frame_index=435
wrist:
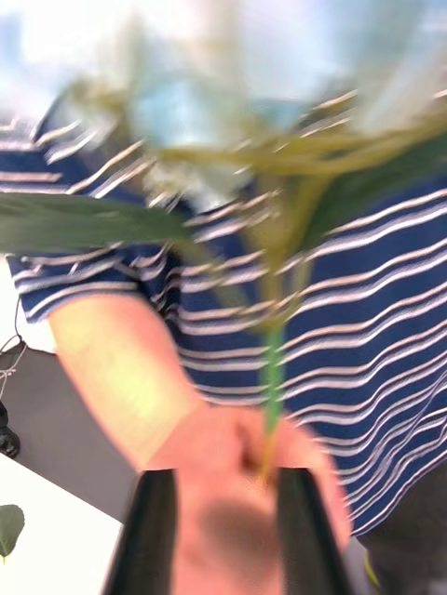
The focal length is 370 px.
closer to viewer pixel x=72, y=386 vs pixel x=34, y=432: Pixel x=34, y=432
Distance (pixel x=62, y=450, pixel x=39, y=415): 0.29 m
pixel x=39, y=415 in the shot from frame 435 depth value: 1.69 m
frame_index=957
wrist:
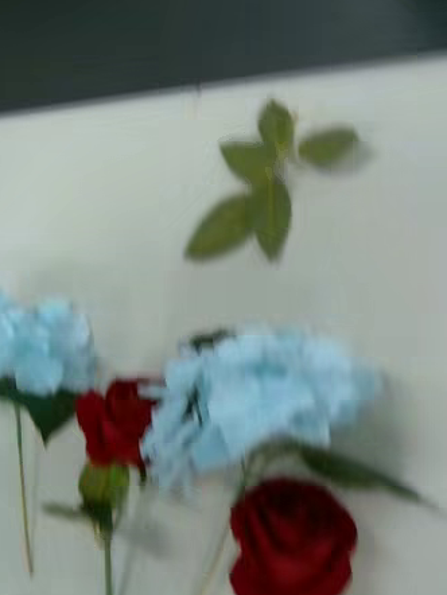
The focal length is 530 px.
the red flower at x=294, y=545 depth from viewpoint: 0.33 m
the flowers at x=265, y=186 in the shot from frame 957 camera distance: 0.41 m
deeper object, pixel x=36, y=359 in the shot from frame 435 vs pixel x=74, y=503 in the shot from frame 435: Pixel x=36, y=359 in the shot from frame 435
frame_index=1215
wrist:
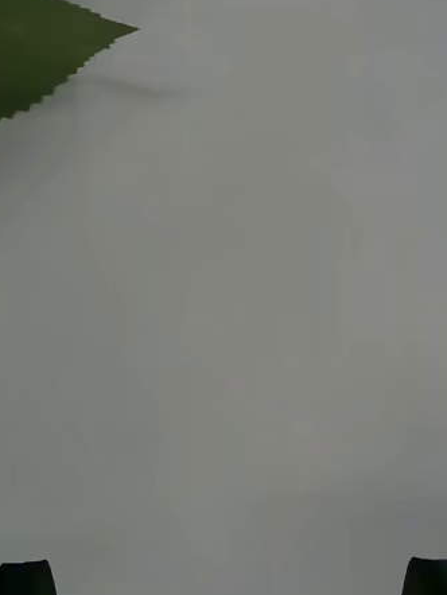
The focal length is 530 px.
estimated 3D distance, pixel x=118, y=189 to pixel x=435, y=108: 0.14 m
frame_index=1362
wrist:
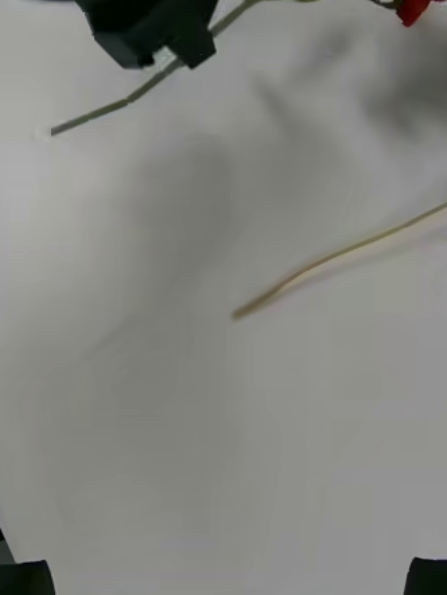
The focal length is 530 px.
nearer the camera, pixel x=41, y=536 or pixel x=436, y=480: Pixel x=436, y=480
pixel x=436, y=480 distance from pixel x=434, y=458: 0.01 m
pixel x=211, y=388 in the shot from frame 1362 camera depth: 0.35 m
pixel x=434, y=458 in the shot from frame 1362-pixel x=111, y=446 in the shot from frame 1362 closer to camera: Pixel x=434, y=458 in the shot from frame 1362
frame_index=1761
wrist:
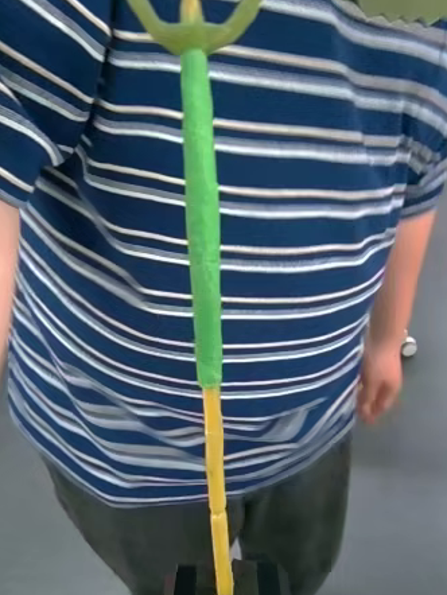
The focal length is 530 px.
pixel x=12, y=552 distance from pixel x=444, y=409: 1.27 m
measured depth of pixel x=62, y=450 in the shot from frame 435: 1.49 m
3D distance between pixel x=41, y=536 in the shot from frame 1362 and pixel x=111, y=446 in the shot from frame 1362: 0.08 m
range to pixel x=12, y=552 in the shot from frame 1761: 1.27 m
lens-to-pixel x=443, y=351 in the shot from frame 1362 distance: 0.31 m
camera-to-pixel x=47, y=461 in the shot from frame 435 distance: 1.45 m
